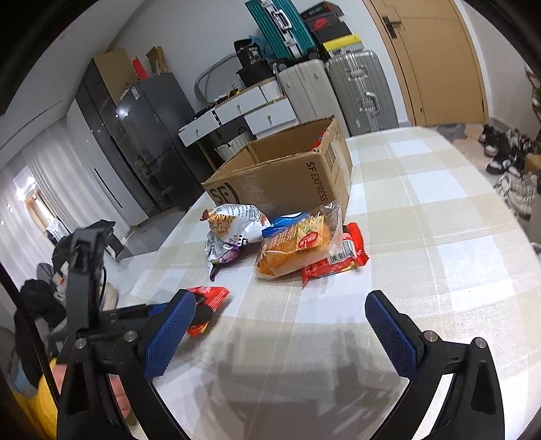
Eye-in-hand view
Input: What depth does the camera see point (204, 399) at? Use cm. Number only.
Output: 16.6
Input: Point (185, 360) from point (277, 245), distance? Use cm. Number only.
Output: 19.8
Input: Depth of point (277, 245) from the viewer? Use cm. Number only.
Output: 22.4
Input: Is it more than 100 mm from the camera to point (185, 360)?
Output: Yes
